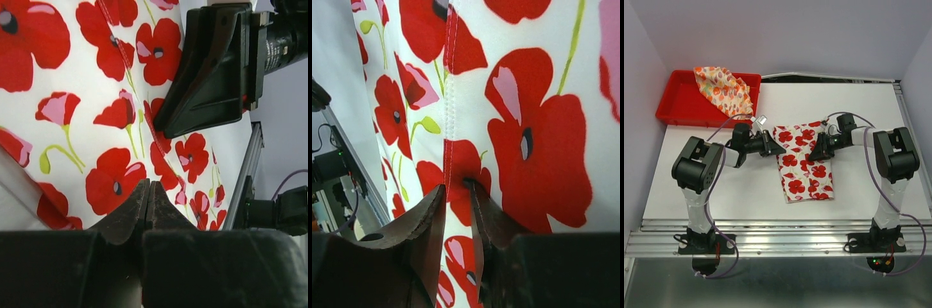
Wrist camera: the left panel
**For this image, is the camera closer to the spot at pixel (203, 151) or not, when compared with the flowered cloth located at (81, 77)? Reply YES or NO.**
NO

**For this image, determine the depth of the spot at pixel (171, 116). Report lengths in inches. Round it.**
Close to 10 inches.

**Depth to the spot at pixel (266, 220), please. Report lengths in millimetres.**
Somewhere near 508 millimetres.

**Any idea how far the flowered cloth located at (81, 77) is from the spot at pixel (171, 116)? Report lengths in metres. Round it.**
Around 0.10 metres, point to point.

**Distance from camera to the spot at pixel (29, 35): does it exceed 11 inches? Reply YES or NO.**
NO

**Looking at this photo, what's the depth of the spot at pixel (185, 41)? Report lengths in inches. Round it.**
I'd say 10 inches.

